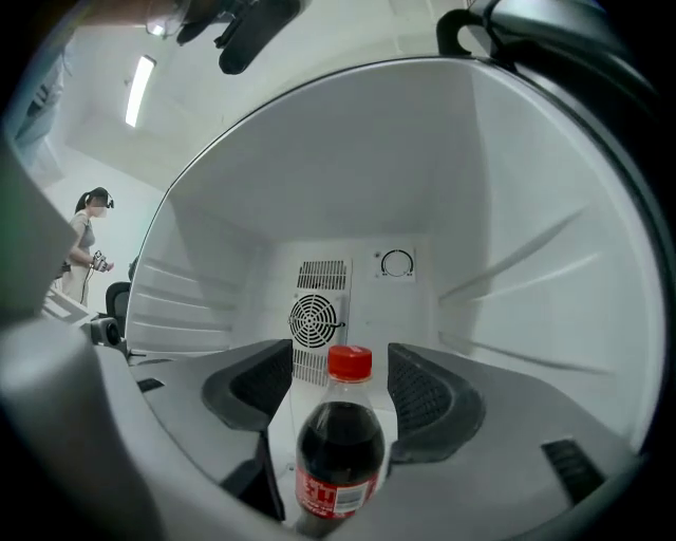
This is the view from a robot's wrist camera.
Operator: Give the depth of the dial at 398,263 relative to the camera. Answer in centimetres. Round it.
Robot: 23 cm
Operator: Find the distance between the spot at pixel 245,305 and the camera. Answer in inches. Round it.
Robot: 12 in
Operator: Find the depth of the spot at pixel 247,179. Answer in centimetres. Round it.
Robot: 16 cm
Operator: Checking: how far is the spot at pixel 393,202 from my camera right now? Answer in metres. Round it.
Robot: 0.17 m
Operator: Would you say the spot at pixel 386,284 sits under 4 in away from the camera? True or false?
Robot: false
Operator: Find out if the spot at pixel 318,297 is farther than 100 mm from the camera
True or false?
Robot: true
